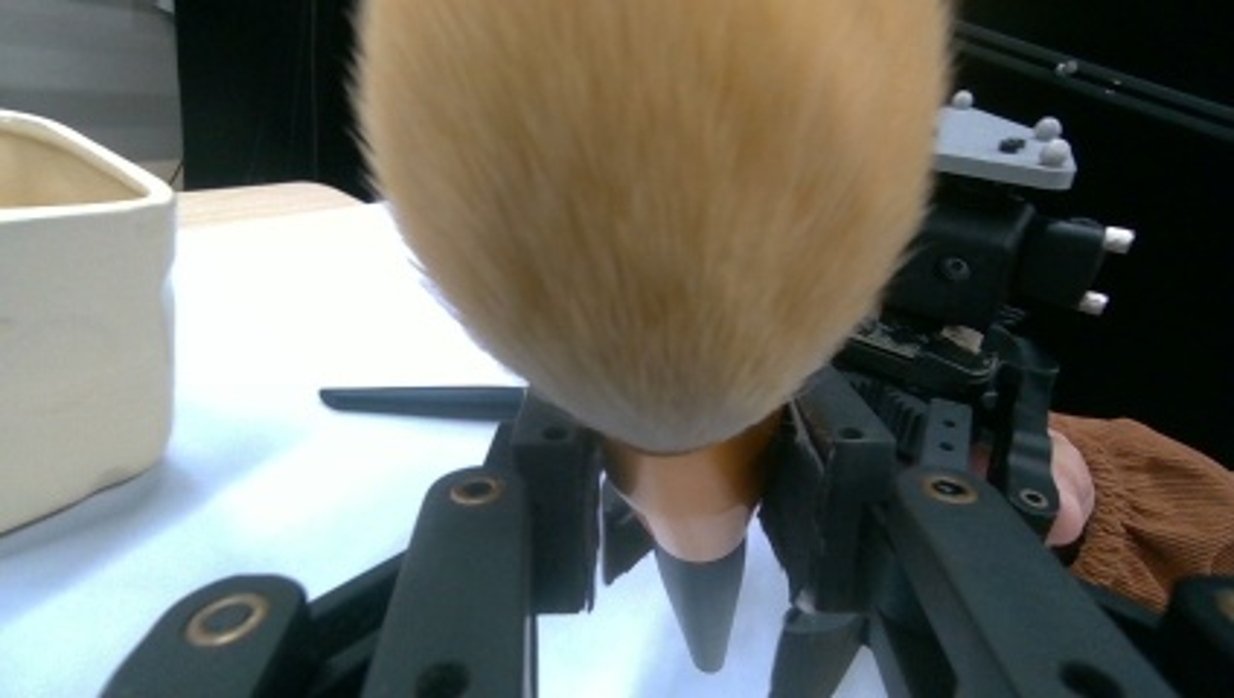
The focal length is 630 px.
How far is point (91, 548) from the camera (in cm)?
20.3
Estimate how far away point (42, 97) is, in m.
1.238
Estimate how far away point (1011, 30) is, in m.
0.816
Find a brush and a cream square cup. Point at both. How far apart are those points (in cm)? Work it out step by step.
Brush: pixel (641, 303), depth ≈ 5.5 cm
Cream square cup: pixel (88, 207), depth ≈ 17.2 cm
Offset across the image ≈ 15.1 cm
Depth offset = 17.2 - 5.5 = 11.7 cm
Straight-line distance = sqrt(offset across the image^2 + depth offset^2) = sqrt(15.1^2 + 11.7^2) = 19.1 cm
